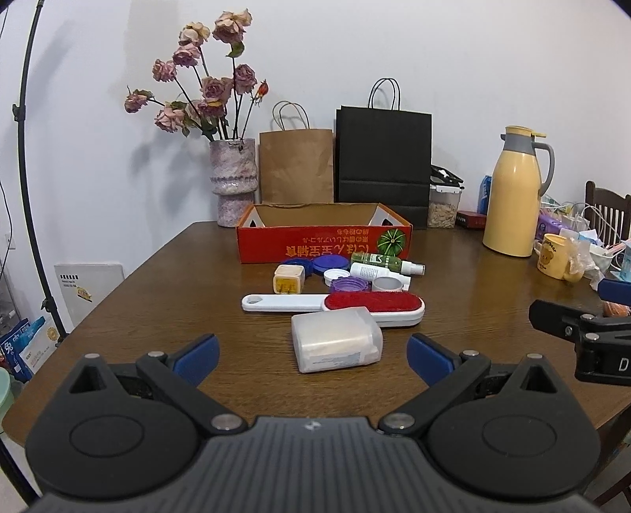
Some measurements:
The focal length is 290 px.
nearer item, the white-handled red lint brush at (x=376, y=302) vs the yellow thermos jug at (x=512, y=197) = white-handled red lint brush
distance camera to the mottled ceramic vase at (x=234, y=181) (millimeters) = 728
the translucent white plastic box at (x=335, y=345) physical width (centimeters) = 9
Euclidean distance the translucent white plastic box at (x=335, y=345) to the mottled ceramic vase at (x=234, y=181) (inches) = 23
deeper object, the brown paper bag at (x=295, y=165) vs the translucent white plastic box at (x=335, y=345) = brown paper bag
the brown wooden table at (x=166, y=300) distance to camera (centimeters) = 41
